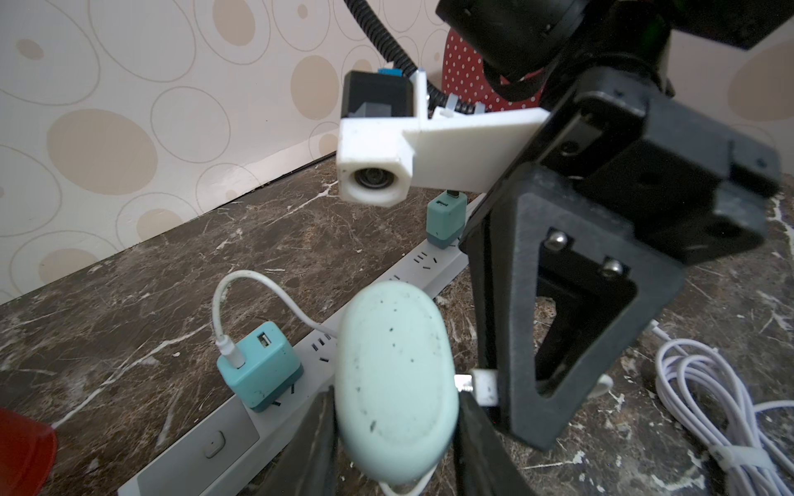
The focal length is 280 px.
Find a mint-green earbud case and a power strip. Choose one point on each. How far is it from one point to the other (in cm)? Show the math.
Mint-green earbud case: pixel (395, 361), depth ≈ 8.5 cm
Power strip: pixel (206, 442), depth ≈ 18.3 cm
Difference in the image plane ≈ 15.2 cm
Depth difference = 18.3 - 8.5 = 9.8 cm
Total distance = √(difference in the image plane² + depth difference²) = √(15.2² + 9.8²) = 18.1 cm
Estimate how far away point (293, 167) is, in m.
0.552
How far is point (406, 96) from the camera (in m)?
0.121
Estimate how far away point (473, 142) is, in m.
0.118
